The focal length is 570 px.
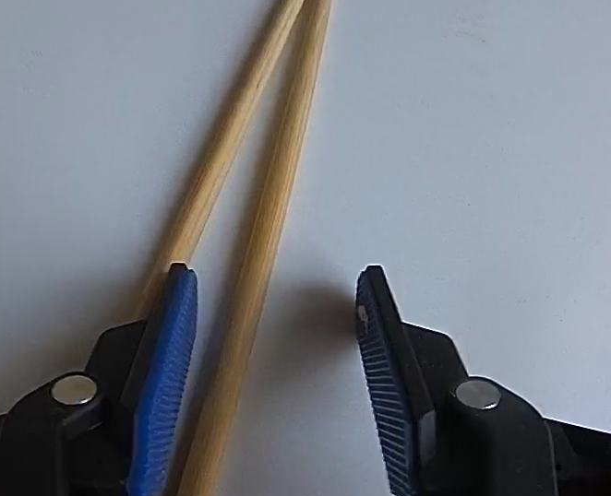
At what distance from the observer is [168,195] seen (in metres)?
0.14

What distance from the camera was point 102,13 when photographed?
7.00 inches

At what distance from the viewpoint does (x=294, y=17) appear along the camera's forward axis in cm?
17.5

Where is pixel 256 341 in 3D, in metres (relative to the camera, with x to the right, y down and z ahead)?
(-0.011, 0.021, 0.128)

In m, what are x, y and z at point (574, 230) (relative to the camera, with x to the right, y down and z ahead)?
(0.075, -0.003, 0.147)

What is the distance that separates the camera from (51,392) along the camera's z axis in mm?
78

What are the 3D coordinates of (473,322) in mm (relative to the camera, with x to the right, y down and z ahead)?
(41, 19, 133)

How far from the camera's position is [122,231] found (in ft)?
0.45

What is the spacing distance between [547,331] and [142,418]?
0.10m

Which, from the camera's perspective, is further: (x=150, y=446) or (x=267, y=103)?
(x=267, y=103)

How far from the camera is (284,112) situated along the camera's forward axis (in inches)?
6.13

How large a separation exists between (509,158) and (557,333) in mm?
54

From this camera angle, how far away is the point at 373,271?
0.12m

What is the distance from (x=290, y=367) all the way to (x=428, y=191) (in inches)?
2.38

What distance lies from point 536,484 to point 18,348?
4.42 inches

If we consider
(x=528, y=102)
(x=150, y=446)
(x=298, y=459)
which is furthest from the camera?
(x=528, y=102)

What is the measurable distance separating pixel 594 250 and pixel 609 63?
0.08 meters

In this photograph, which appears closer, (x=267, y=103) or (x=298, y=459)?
(x=298, y=459)

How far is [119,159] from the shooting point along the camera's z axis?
149 mm

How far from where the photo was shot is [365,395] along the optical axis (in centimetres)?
12.4

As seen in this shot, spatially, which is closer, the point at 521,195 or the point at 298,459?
the point at 298,459

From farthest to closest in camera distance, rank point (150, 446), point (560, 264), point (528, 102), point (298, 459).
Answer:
1. point (528, 102)
2. point (560, 264)
3. point (298, 459)
4. point (150, 446)

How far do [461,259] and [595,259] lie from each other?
0.04 metres
